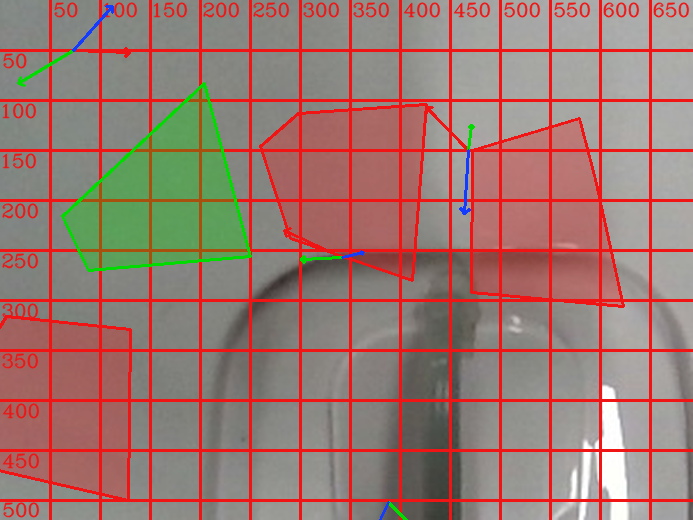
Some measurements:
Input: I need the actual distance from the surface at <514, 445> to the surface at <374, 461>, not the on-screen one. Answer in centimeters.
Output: 2.5
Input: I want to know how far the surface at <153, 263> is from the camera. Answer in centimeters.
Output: 16.0
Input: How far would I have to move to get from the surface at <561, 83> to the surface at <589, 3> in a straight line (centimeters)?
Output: 1.4
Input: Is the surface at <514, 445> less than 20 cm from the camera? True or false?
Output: true
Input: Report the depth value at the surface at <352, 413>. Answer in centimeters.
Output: 16.0
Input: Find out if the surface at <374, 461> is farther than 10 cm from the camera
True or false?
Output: true
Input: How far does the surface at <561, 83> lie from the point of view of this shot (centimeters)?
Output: 15.0
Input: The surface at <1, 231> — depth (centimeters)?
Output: 16.2
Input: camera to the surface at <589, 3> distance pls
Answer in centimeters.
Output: 14.8
